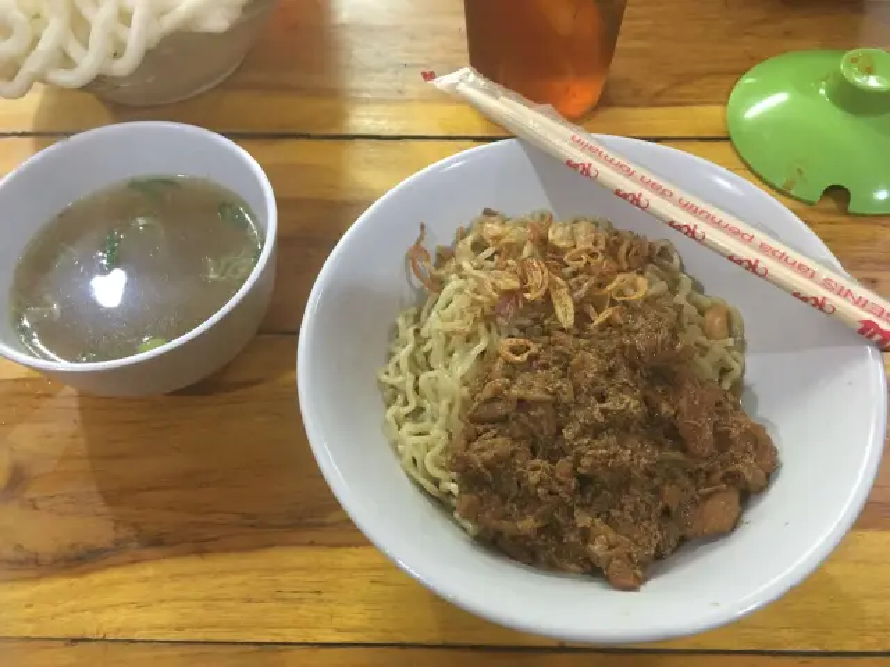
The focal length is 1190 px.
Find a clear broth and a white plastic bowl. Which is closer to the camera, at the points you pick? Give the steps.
Clear broth: at (132, 268), depth ≈ 48.3 cm
White plastic bowl: at (782, 396), depth ≈ 42.8 cm
Compare the depths: 42.8 < 48.3
Closer: white plastic bowl
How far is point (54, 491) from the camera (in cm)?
46.1
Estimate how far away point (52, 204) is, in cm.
48.9
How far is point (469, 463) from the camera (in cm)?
40.4
